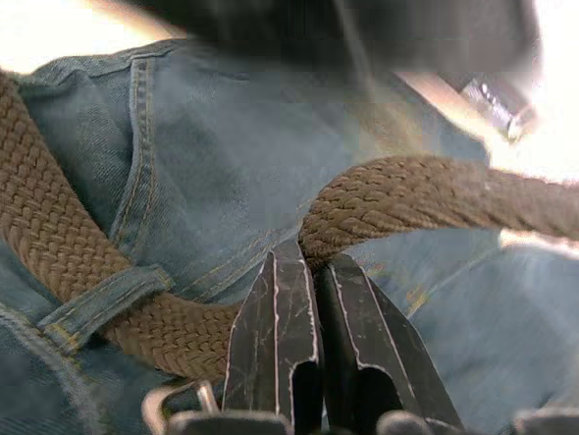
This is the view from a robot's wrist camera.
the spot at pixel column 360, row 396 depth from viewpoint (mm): 63
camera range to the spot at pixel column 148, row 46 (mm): 234
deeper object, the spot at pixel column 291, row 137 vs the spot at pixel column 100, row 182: spot at pixel column 291, row 137
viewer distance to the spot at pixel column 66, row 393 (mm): 111
